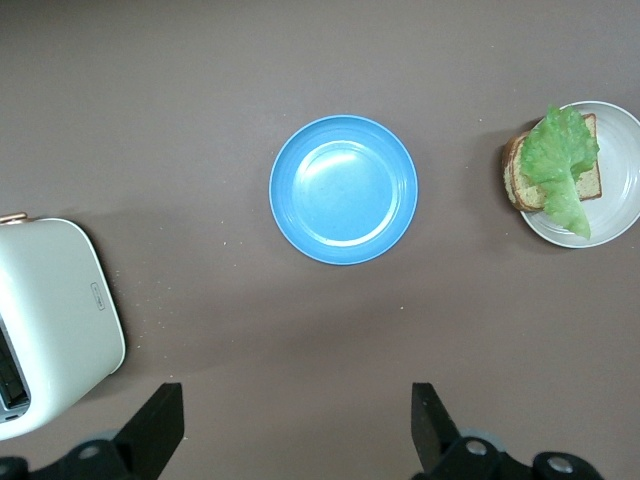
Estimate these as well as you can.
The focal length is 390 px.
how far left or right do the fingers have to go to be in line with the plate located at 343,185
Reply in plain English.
The sideways correction needed to align the end effector with the plate located at 343,185 is 3.7 centimeters to the right.

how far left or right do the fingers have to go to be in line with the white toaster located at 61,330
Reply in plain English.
The sideways correction needed to align the end effector with the white toaster located at 61,330 is 28.0 centimeters to the left.

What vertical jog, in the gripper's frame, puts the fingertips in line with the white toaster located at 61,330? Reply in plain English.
For the arm to point straight at the white toaster located at 61,330, its up/down shift in the gripper's frame is 5.6 centimeters down.

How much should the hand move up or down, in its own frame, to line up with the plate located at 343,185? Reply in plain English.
The up/down move of the end effector in its own frame that lines it up with the plate located at 343,185 is 11.0 centimeters up.

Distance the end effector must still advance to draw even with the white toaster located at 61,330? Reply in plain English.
Along the gripper's pointing direction, the white toaster located at 61,330 lies ahead of the fingertips by 25.6 centimeters.

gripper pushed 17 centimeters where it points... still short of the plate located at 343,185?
yes

